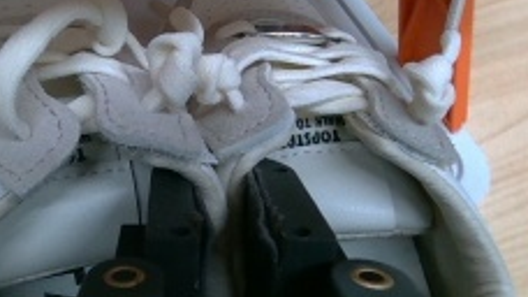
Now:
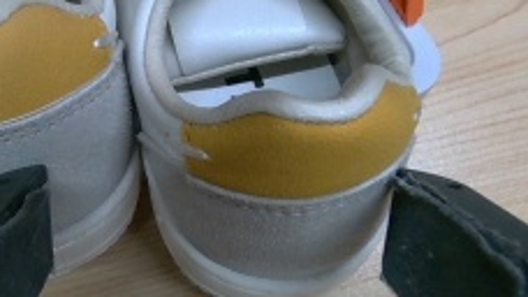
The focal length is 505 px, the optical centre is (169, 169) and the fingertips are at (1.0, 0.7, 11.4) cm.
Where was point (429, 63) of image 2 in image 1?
[478, 172]
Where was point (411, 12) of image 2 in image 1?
[455, 120]
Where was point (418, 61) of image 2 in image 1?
[466, 171]
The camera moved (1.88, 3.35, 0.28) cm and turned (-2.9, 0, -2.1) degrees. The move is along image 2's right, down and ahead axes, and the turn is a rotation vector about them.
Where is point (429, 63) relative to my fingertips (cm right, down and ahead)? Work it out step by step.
Match in image 1: (478, 172)
Lens distortion: small
Without the rotation = (478, 172) rotated by (2.9, 0, 2.1) degrees = (478, 158)
Disparity in y = 158 - 63 = 95 px
Pixels from centre = 158 - 169 = -11 px
Depth = (focal length * move down - pixels from centre * move ahead) / disparity = (505 * 3.35 - (-11) * 0.28) / 95 = (1691.75 - (-3.08)) / 95 = 1694.83 / 95 = 17.8 cm
Right of the camera = (x - centre x) * depth / focal length = (429 - 169) * 17.8 / 505 = 9.2 cm
Down from the camera = (y - centre y) * depth / focal length = (63 - 169) * 17.8 / 505 = -3.7 cm
From the fingertips = (right, down, depth) - fingertips = (9.2, -3.7, 17.8) - (1.0, 0.7, 11.4) = (8.2, -4.4, 6.4) cm
Between the fingers? no
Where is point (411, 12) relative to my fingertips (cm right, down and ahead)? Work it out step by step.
Match in image 1: (455, 120)
Lens distortion: small
Without the rotation = (455, 120) rotated by (2.9, 0, 2.1) degrees = (459, 105)
Disparity in y = 105 - 12 = 93 px
Pixels from centre = 105 - 169 = -64 px
Depth = (focal length * move down - pixels from centre * move ahead) / disparity = (505 * 3.35 - (-64) * 0.28) / 93 = (1691.75 - (-17.92)) / 93 = 1709.67 / 93 = 18.4 cm
Right of the camera = (x - centre x) * depth / focal length = (411 - 169) * 18.4 / 505 = 8.8 cm
Down from the camera = (y - centre y) * depth / focal length = (12 - 169) * 18.4 / 505 = -5.7 cm
From the fingertips = (right, down, depth) - fingertips = (8.8, -5.7, 18.4) - (1.0, 0.7, 11.4) = (7.8, -6.4, 7.0) cm
Between the fingers? no
